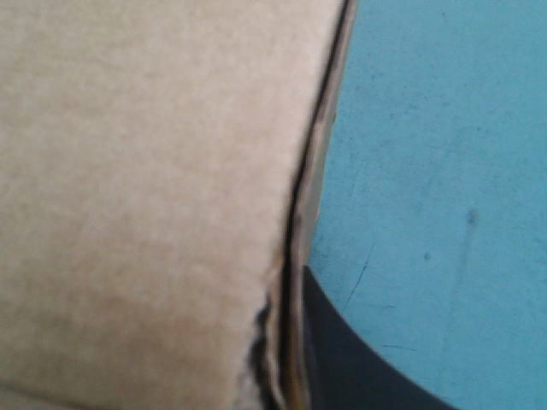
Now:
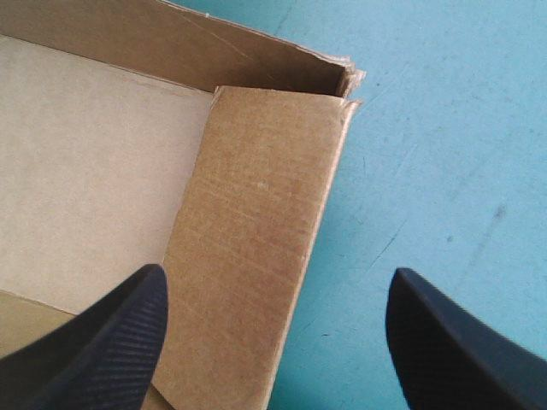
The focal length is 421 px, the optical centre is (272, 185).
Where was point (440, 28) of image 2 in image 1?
[362, 52]
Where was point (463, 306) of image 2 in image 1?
[464, 333]
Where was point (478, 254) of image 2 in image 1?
[462, 268]
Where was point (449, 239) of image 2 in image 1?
[426, 257]
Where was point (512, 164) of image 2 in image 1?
[469, 165]
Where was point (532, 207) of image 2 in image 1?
[505, 206]
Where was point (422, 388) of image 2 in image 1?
on the gripper
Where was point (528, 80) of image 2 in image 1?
[460, 84]
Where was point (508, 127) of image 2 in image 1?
[455, 130]
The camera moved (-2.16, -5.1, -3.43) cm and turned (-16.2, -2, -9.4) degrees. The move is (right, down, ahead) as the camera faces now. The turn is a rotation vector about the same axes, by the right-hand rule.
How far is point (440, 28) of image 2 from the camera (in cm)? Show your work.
In image 1: (362, 52)
Lens distortion: small
Without the rotation = (362, 52) rotated by (16.2, 2, 9.4) degrees = (426, -76)
Disparity in y = -76 - 28 = -104 px
Pixels from centre = -76 - 185 = -261 px
Depth = (focal length * move down - pixels from centre * move ahead) / disparity = (421 * (-5.1) - (-261) * (-3.43)) / (-104) = (-2147.1 - 895.23) / (-104) = -3042.33 / (-104) = 29.3 cm
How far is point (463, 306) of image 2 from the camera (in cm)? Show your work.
In image 1: (464, 333)
Lens distortion: small
Without the rotation = (464, 333) rotated by (16.2, 2, 9.4) degrees = (453, 238)
Disparity in y = 238 - 306 = -68 px
Pixels from centre = 238 - 185 = 53 px
Depth = (focal length * move down - pixels from centre * move ahead) / disparity = (421 * (-5.1) - 53 * (-3.43)) / (-68) = (-2147.1 - (-181.79)) / (-68) = -1965.31 / (-68) = 28.9 cm
